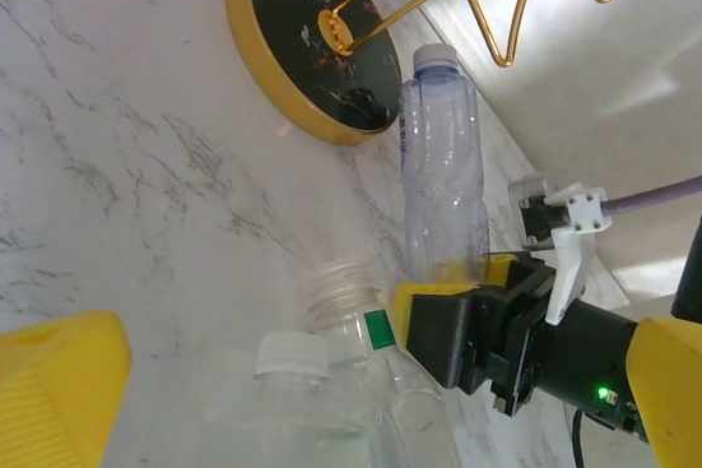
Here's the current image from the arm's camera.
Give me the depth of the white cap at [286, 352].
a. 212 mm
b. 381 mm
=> a
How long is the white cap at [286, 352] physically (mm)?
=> 29 mm.
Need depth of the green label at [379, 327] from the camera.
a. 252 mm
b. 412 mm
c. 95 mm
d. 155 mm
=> a
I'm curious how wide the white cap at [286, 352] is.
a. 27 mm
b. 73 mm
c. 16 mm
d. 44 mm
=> c
